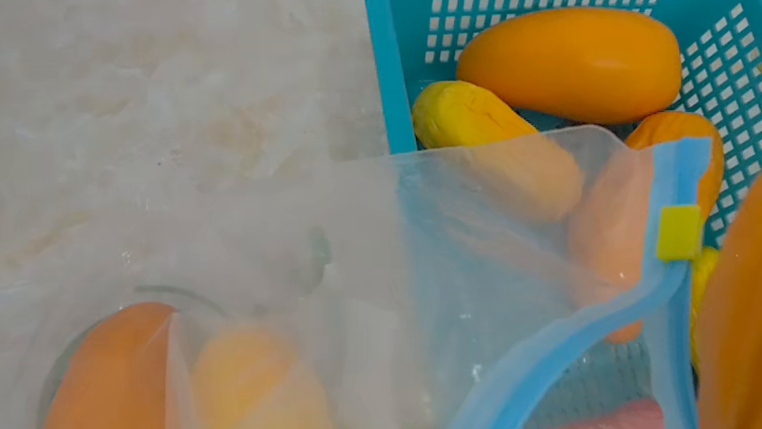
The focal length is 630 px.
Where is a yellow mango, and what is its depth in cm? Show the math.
Position in the image: (488, 140)
Edges: (476, 177), (522, 118)
Apparent size = sqrt((522 - 476)^2 + (177 - 118)^2) = 75 px
Physical size ≈ 4.5 cm
Depth = focal length * physical size / apparent size = 630 * 4.5 / 75 = 37.8 cm
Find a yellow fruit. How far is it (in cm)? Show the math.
Position in the image: (587, 65)
Edges: (464, 53), (682, 73)
Apparent size = sqrt((682 - 464)^2 + (73 - 53)^2) = 219 px
Physical size ≈ 14.2 cm
Depth = focal length * physical size / apparent size = 630 * 14.2 / 219 = 40.8 cm
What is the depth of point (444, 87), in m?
0.384
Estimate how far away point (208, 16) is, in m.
0.423
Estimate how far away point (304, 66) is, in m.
0.429
